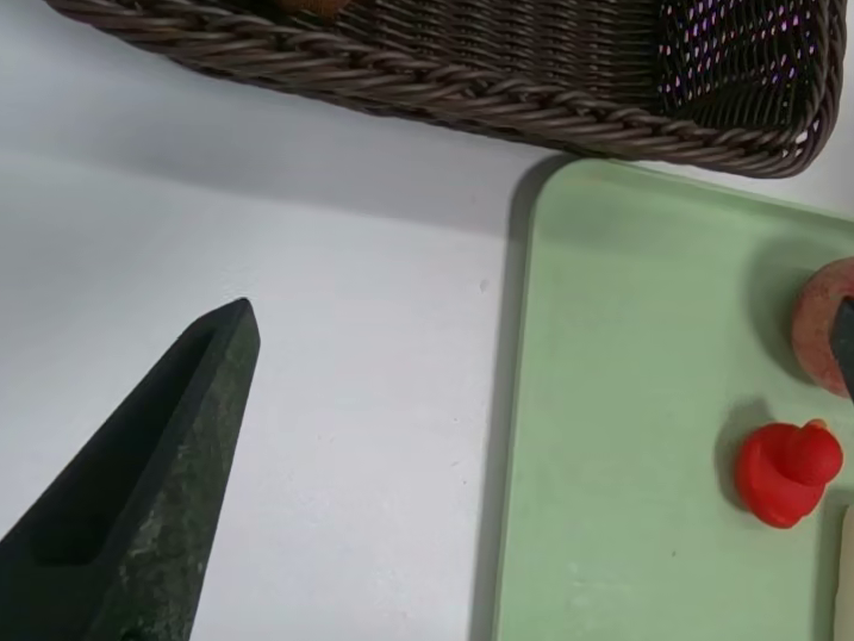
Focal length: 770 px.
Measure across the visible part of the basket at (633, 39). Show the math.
Real size: about 25.9 cm
Opposite edges: (141, 48), (843, 48)
Size in pixels = 843 - 141 = 702 px
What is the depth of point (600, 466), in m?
0.36
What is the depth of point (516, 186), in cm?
36.9
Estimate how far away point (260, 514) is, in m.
0.32
